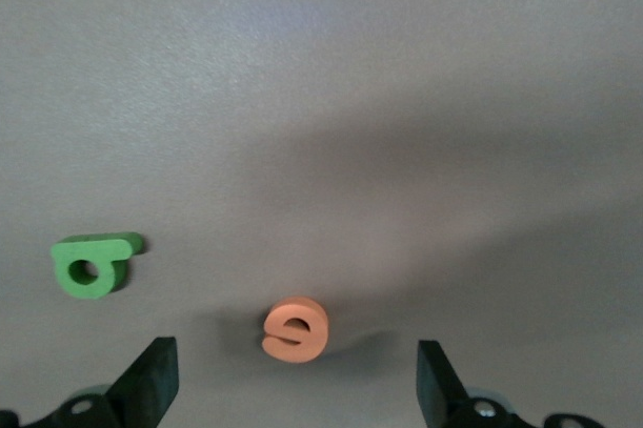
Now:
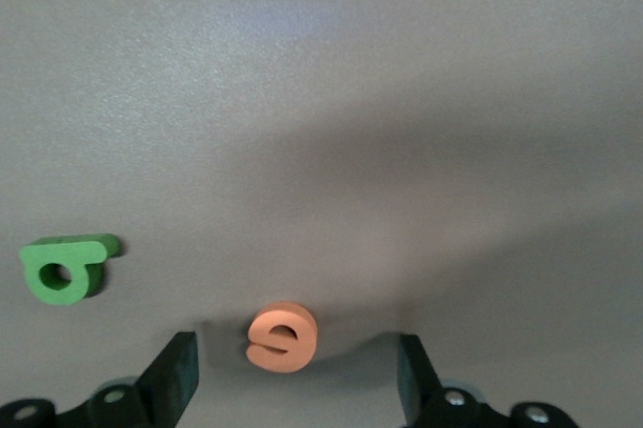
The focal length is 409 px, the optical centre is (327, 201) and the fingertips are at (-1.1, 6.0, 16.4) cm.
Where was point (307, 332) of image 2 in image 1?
[319, 325]
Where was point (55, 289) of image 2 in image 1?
[82, 284]
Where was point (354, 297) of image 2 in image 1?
[363, 291]
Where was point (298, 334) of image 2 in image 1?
[310, 326]
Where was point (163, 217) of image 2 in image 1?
[184, 216]
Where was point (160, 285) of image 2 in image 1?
[181, 280]
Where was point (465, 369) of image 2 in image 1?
[468, 357]
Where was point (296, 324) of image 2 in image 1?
[308, 317]
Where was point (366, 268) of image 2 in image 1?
[375, 264]
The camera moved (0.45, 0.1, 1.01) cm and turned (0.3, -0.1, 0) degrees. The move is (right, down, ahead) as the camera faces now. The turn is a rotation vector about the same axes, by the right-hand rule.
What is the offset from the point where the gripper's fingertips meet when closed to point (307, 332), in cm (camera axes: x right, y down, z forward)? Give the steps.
In image 1: (319, 325)
Lens distortion: small
Without the rotation = (319, 325) rotated by (-0.3, 0.1, 0) degrees = (320, 327)
Shift in x = 320 − 307 = 13 px
Pixels from centre = 320 − 327 = -7 px
Depth = (focal length × move right − pixels from centre × move ahead) ÷ shift = (409 × 0.45 − (-7) × 1.01) ÷ 13 = (184.05 − (-7.07)) ÷ 13 = 191.12 ÷ 13 = 14.7 cm
Right of the camera = (x − centre x) × depth ÷ focal length = (307 − 327) × 14.7 ÷ 409 = -0.7 cm
Down from the camera = (y − centre y) × depth ÷ focal length = (332 − 201) × 14.7 ÷ 409 = 4.7 cm
From the fingertips = (right, down, depth) − fingertips = (-0.7, 4.7, 14.7) − (-1.1, 6.0, 16.4) = (0.4, -1.3, -1.7) cm
If I closed now, would that point be between the fingertips? maybe
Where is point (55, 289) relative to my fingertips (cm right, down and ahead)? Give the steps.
In image 1: (82, 284)
Lens distortion: small
Without the rotation = (82, 284) rotated by (-0.3, 0.1, 0) degrees = (83, 286)
Shift in x = 83 − 55 = 28 px
Pixels from centre = 83 − 327 = -244 px
Depth = (focal length × move right − pixels from centre × move ahead) ÷ shift = (409 × 0.45 − (-244) × 1.01) ÷ 28 = (184.05 − (-246.44)) ÷ 28 = 430.49 ÷ 28 = 15.4 cm
Right of the camera ≈ -10.4 cm
Down from the camera ≈ 3.4 cm
From the fingertips = (right, down, depth) − fingertips = (-10.4, 3.4, 15.4) − (-1.1, 6.0, 16.4) = (-9.3, -2.6, -1.0) cm
If I closed now, would that point be between the fingertips? no
